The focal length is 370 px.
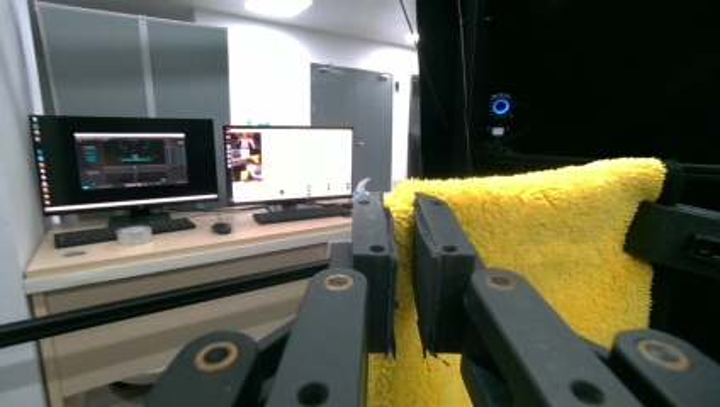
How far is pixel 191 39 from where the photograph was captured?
1666 mm

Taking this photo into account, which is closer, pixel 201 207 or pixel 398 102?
pixel 201 207

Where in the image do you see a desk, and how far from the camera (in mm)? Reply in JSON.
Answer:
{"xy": [170, 250], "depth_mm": 1208}

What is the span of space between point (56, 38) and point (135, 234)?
91.3 cm

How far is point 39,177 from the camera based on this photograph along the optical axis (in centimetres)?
131.2

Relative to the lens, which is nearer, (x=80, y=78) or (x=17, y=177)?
(x=17, y=177)

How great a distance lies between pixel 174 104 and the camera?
1.696 metres

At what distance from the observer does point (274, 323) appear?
1475 mm

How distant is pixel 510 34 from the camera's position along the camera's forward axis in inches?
54.10

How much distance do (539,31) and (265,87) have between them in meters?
3.775

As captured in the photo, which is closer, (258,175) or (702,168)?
(702,168)

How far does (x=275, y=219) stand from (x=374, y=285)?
1.519 metres

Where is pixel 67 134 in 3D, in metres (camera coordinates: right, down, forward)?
(-1.073, -0.253, 1.336)

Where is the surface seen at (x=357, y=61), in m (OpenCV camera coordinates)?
(-0.044, -2.012, 5.209)

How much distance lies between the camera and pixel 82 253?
114.9cm

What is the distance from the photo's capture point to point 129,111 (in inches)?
63.96

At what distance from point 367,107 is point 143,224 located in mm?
4392

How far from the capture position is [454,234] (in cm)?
8.7
